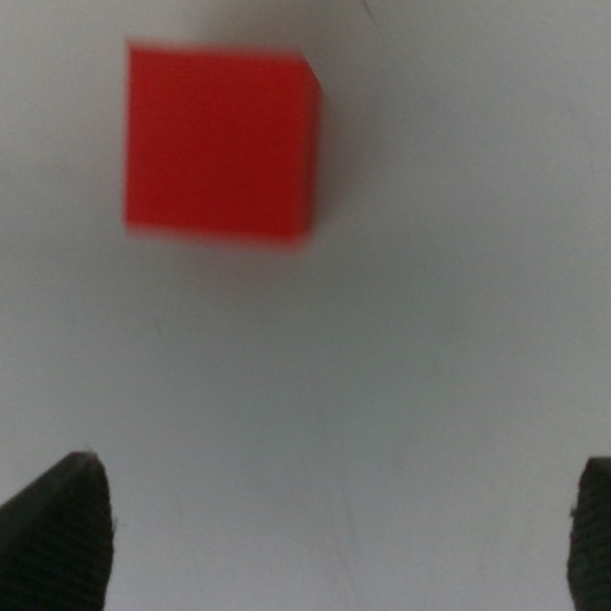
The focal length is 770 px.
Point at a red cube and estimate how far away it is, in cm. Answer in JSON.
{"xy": [221, 153], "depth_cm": 19.8}
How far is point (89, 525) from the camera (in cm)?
10.8
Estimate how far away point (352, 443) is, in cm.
27.5
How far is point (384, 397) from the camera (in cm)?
27.1
